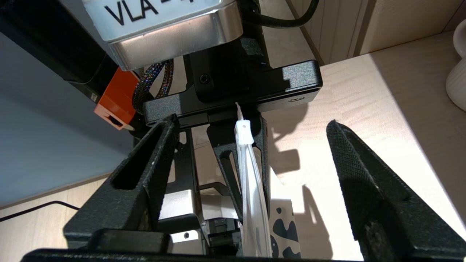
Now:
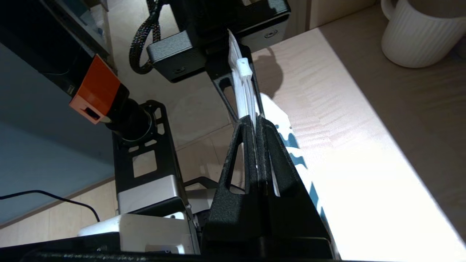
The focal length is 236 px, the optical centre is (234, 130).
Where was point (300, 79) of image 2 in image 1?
[343, 113]
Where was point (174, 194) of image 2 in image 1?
[191, 210]
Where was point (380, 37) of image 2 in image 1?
[445, 74]
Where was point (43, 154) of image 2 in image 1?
[66, 140]
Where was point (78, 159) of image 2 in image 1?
[98, 148]
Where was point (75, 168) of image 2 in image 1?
[94, 156]
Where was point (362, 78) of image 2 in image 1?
[417, 122]
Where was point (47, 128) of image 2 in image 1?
[72, 118]
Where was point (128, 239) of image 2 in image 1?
out of view
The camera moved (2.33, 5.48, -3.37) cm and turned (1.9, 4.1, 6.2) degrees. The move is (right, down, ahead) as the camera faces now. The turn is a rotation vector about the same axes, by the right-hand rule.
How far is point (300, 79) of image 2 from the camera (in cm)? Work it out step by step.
Match in image 1: (343, 113)
Lens distortion: small
Corrected for the turn = (343, 113) rotated by (-1.9, -4.1, -6.2) degrees = (321, 111)
Shift in y = 111 - 79 = 32 px
Pixels from centre = 111 - 130 = -19 px
Depth = (focal length * move down - pixels from centre * move ahead) / shift = (236 * 5.48 - (-19) * (-3.37)) / 32 = (1293.28 - 64.03) / 32 = 1229.25 / 32 = 38.4 cm
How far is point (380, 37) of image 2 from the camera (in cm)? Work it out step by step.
Match in image 1: (445, 74)
Lens distortion: small
Corrected for the turn = (445, 74) rotated by (-1.9, -4.1, -6.2) degrees = (409, 65)
Shift in x = 409 - 380 = 29 px
Pixels from centre = 409 - 234 = 175 px
Depth = (focal length * move right - pixels from centre * move ahead) / shift = (236 * 2.33 - 175 * (-3.37)) / 29 = (549.88 - (-589.75)) / 29 = 1139.63 / 29 = 39.3 cm
